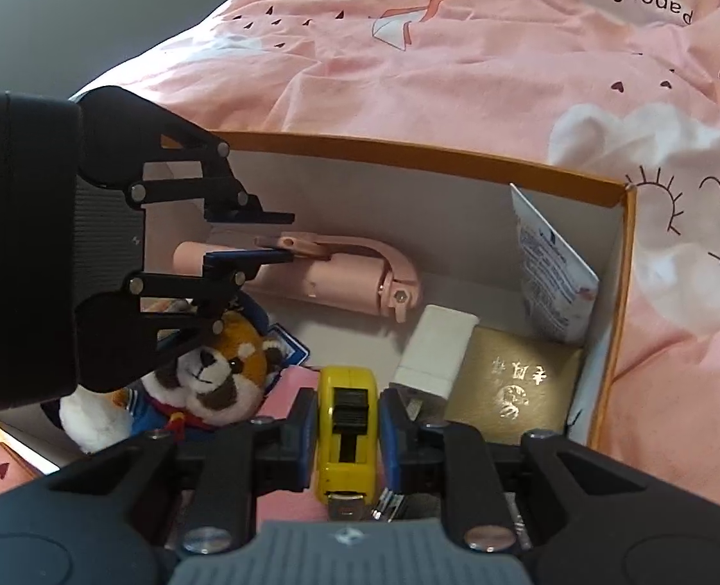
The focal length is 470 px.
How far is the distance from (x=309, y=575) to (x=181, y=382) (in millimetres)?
197

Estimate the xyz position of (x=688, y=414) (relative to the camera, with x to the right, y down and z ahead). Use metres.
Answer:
(0.178, 0.066, 0.212)

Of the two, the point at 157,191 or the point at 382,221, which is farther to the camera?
the point at 382,221

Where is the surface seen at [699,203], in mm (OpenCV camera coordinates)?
(239, -62, 275)

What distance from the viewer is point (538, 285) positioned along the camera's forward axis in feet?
0.728

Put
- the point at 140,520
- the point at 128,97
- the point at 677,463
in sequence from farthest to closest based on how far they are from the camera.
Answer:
the point at 677,463 > the point at 128,97 > the point at 140,520

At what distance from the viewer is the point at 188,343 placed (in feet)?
0.705

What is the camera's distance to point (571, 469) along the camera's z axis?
0.079 meters

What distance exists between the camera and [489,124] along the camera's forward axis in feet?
1.084

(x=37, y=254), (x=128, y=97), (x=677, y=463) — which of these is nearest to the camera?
(x=37, y=254)

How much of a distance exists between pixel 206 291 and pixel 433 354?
120 millimetres

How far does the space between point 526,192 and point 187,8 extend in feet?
4.841

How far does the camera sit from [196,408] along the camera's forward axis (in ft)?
0.753

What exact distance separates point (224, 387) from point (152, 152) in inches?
4.63

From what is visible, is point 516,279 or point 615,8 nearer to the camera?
point 516,279

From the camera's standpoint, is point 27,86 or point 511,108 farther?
point 27,86

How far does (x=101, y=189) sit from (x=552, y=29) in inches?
17.97

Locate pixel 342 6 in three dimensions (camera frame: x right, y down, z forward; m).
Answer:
(-0.021, -0.361, 0.534)

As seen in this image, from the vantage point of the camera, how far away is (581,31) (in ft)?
1.381

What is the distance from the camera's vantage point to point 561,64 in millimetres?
325

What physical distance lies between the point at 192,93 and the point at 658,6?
513mm

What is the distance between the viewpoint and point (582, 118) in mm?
294

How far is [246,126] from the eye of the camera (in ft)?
1.275
